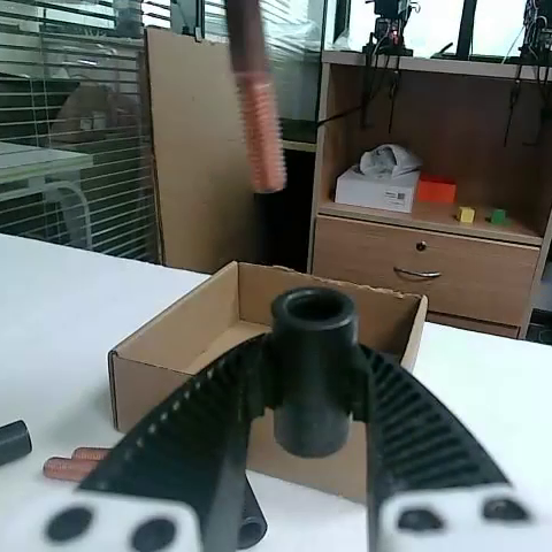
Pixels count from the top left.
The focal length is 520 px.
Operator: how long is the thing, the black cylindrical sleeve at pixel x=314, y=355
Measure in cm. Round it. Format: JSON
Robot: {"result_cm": 4}
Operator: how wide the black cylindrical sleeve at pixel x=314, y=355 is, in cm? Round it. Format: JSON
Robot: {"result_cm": 2}
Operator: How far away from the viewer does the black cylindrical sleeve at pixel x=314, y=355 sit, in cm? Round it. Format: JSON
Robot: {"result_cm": 12}
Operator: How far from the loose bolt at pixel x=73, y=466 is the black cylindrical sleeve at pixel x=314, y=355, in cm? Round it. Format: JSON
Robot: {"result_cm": 20}
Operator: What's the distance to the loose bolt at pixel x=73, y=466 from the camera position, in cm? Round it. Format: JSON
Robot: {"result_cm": 26}
